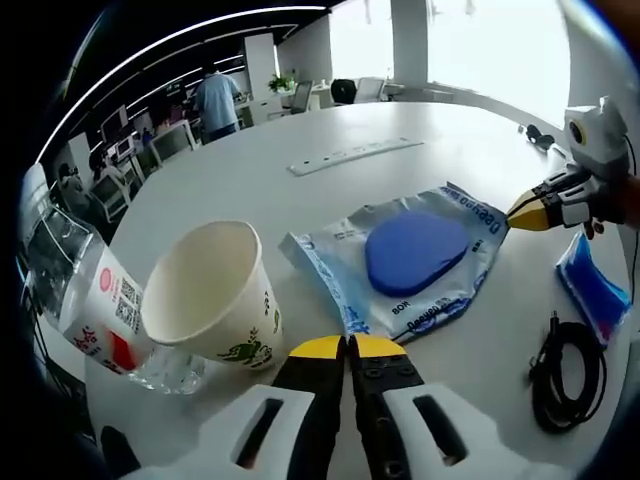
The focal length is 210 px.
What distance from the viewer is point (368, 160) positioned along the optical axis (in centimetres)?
33.4

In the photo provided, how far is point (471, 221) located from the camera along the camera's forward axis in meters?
0.19

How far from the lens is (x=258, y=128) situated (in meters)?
0.63

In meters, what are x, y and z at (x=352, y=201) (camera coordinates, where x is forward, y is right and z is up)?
(0.249, 0.015, 0.053)

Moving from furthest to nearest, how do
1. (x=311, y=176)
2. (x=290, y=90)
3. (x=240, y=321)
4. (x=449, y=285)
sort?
(x=290, y=90) > (x=311, y=176) > (x=449, y=285) > (x=240, y=321)

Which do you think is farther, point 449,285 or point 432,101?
point 432,101

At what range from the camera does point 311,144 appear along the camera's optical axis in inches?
16.35

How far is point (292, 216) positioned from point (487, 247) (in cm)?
21.0

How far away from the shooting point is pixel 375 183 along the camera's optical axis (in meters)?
0.28

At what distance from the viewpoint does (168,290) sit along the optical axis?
87 mm

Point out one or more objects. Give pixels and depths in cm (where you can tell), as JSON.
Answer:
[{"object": "blue packet", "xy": [593, 289]}, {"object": "clear labelled bottle", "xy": [94, 320]}, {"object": "crinkled plastic pouch", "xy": [407, 262], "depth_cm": 16.4}, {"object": "tilted paper cup", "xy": [213, 295], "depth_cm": 11.3}, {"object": "long white power strip", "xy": [350, 157], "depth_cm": 34.5}, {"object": "white table", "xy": [300, 199], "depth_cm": 26.1}]

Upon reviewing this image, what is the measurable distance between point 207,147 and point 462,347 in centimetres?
82.2

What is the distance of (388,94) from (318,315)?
3.04 meters

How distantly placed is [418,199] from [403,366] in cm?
19.2

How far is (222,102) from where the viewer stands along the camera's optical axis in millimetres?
1653

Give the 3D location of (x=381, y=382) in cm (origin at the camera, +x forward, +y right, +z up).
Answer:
(6.5, 1.5, -5.0)

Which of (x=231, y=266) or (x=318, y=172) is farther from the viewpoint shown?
(x=318, y=172)

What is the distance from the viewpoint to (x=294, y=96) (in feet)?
6.35
